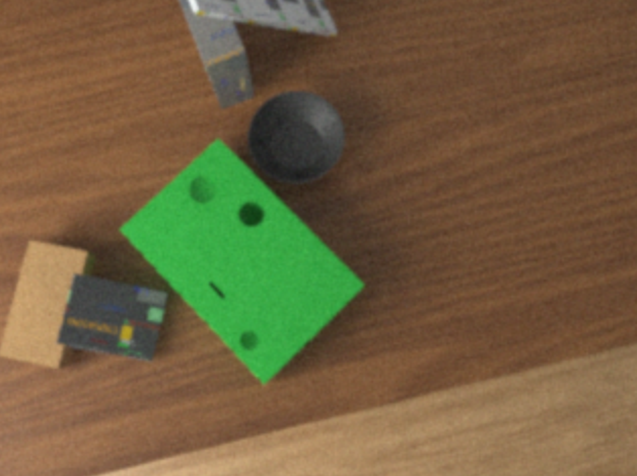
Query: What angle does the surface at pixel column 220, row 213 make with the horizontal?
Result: 1°
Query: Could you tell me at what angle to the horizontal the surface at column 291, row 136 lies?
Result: 0°
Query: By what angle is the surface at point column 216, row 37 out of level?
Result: 0°
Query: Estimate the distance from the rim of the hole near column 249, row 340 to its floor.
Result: 6 mm
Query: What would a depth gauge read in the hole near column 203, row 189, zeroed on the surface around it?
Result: 6 mm
